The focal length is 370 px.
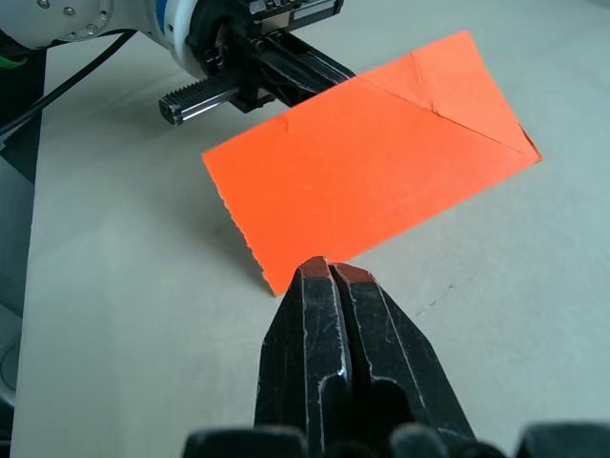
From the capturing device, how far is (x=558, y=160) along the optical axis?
0.18 metres

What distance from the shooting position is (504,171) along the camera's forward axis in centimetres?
17.6

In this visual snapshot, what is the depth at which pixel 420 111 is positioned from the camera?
0.16 m

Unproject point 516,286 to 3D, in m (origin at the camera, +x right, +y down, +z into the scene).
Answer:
(0.089, 0.025, 0.155)

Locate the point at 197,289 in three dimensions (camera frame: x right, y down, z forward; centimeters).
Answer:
(-5.4, 3.2, 18.6)

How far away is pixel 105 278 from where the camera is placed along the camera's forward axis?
204mm

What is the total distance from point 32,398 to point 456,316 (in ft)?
0.63

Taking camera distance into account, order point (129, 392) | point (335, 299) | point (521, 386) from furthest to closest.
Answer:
1. point (129, 392)
2. point (521, 386)
3. point (335, 299)

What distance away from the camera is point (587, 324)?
0.463 ft

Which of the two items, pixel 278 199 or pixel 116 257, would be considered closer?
pixel 278 199

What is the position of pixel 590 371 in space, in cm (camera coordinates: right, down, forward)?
(10.3, 5.2, 13.2)

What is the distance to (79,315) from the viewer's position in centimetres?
19.3

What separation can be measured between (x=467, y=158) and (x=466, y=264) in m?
0.05

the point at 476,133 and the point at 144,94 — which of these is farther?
the point at 144,94

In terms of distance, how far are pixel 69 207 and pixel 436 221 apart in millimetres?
227

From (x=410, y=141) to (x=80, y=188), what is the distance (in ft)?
0.71

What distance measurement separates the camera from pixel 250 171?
0.518ft

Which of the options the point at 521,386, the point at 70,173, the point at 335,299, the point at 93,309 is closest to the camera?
the point at 335,299

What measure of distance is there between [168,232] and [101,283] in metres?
0.04

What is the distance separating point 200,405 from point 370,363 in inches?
4.74

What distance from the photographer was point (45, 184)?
0.855ft

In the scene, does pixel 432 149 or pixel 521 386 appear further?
pixel 432 149

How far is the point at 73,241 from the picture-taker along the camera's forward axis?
0.22 m
